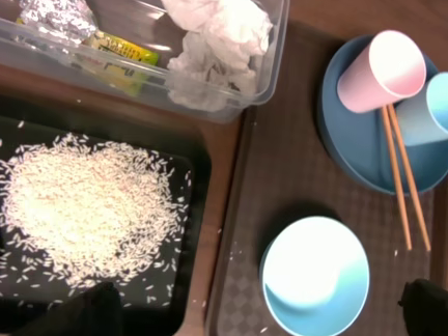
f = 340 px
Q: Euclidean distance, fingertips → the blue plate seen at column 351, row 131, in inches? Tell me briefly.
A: 14.4 inches away.
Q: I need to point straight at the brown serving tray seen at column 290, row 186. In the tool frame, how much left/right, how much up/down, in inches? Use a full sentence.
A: It's 1.4 inches to the right and 4.2 inches down in the gripper's frame.
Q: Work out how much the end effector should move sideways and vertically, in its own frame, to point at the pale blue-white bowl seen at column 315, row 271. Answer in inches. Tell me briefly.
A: Shift 2.5 inches to the right and 7.4 inches down.
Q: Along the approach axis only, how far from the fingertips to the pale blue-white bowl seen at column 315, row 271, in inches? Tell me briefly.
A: Something like 8.8 inches.
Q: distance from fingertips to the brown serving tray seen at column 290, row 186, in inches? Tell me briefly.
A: 11.8 inches, roughly.
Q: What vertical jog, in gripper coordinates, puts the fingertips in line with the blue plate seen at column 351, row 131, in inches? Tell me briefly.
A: It's 2.4 inches down in the gripper's frame.
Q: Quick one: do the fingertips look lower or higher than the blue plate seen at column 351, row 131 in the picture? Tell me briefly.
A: The fingertips are lower in the picture.
